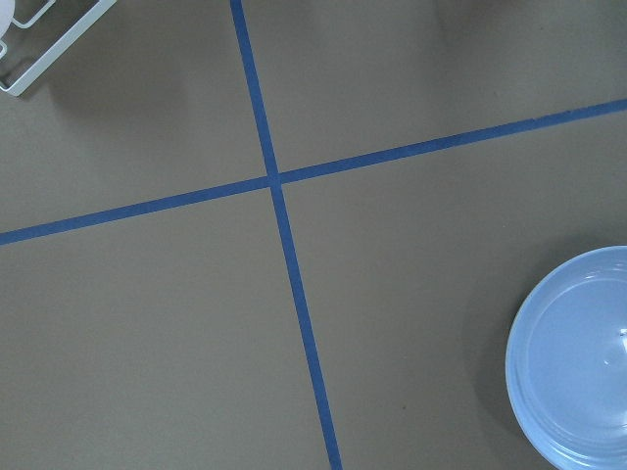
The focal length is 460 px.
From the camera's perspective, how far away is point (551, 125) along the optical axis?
406mm

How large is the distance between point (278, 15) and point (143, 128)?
157mm

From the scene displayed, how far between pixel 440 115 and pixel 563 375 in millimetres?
255

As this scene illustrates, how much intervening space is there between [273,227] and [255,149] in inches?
2.82

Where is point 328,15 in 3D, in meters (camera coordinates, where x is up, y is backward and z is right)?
(0.199, -0.406, 0.013)

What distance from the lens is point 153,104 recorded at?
0.40 meters

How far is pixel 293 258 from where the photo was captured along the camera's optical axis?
40.5cm

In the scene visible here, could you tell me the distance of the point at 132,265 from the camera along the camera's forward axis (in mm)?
403

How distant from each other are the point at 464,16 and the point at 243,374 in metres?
0.38

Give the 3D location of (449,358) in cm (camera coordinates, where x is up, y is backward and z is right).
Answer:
(-10.9, -40.8, 12.1)

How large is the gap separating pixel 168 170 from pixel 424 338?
27.2 cm

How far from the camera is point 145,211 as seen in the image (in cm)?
40.3

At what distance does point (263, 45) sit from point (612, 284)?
0.37 metres

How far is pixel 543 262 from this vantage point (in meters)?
0.41

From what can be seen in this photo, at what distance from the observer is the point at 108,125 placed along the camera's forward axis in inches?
15.90

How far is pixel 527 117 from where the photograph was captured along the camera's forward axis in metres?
0.41

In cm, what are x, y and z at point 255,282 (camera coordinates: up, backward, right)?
(-4.0, -40.5, -5.2)

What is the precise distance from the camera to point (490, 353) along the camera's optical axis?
40.9 cm
